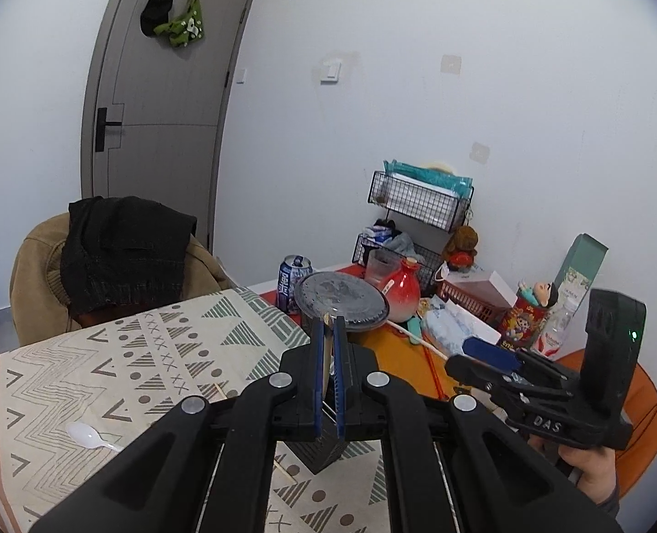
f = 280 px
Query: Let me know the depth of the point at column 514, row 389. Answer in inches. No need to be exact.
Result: Approx. 6 inches
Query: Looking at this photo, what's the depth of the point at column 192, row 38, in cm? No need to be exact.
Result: Approx. 101 centimetres
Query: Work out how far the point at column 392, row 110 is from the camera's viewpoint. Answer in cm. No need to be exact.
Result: Approx. 82 centimetres
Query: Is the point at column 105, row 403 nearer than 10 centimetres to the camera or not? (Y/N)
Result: N
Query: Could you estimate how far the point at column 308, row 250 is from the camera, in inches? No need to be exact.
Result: Approx. 49 inches
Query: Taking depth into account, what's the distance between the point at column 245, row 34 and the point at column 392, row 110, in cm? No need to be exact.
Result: Approx. 122 centimetres
